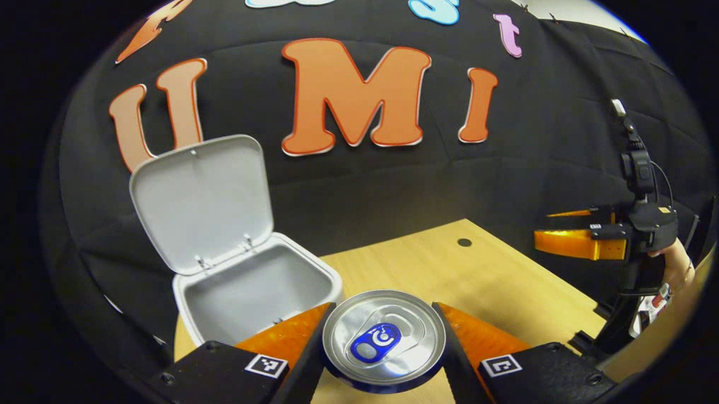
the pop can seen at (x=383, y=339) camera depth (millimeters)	96
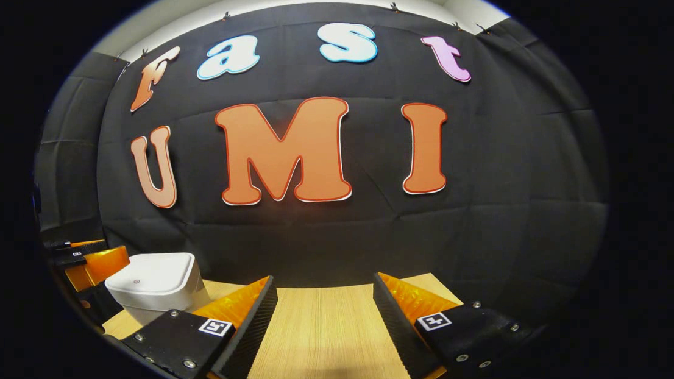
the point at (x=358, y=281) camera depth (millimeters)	665
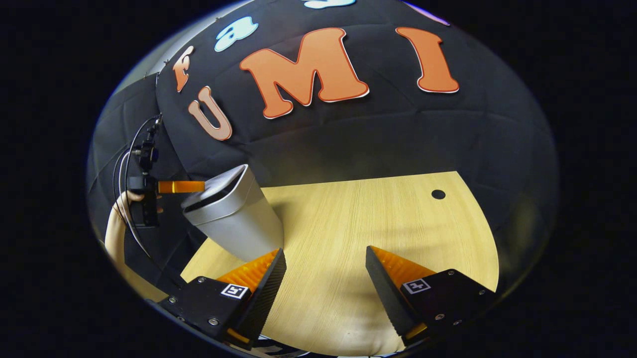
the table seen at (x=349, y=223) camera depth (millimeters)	543
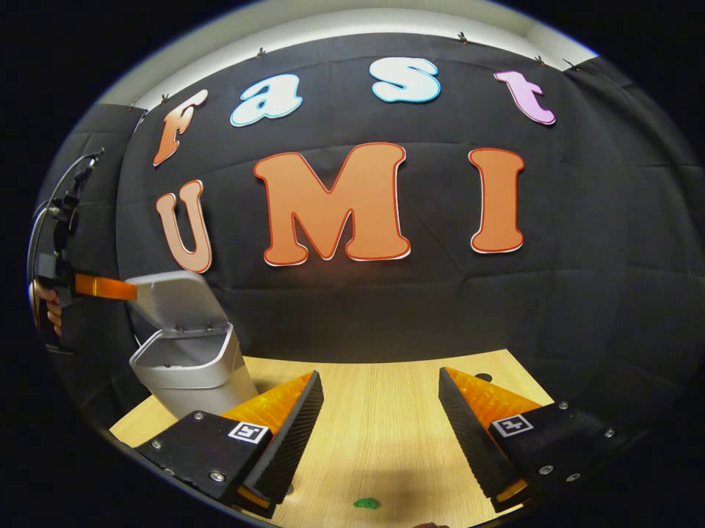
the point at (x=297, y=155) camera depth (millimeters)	548
